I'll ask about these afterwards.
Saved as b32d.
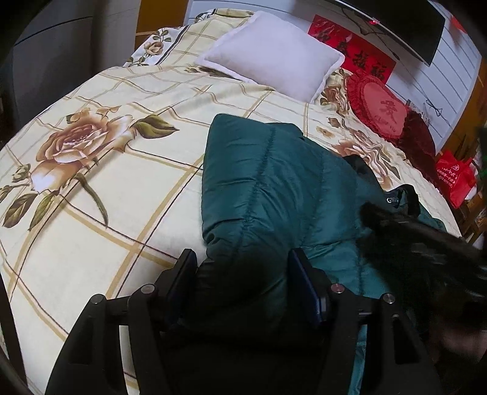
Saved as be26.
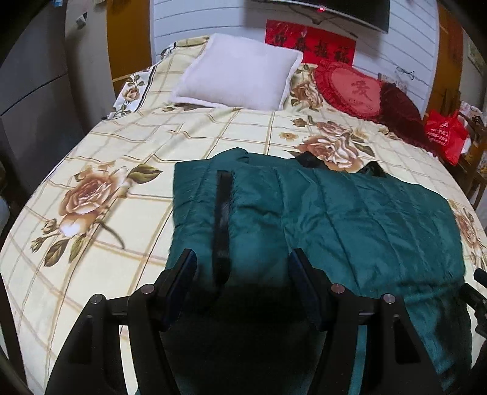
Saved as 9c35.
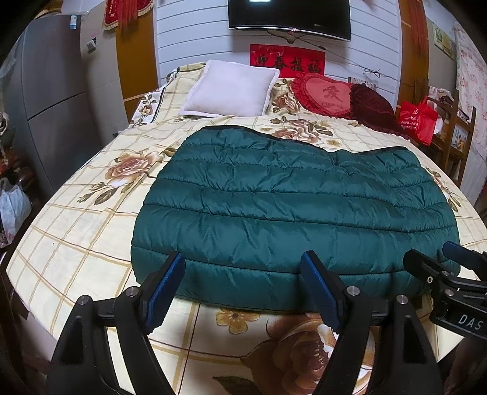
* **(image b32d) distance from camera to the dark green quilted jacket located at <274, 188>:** 4.7 inches
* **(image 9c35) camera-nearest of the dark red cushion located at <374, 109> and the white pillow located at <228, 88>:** The white pillow
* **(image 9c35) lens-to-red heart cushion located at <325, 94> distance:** 35.8 inches
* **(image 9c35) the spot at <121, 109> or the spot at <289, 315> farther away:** The spot at <121, 109>
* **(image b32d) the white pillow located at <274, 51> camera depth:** 16.8 inches
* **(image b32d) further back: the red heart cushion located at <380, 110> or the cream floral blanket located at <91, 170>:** The red heart cushion
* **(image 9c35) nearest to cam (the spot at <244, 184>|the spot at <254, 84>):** The spot at <244, 184>
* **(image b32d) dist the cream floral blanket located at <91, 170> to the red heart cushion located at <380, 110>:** 41.1 inches
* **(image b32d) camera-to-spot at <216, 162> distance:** 5.2 inches
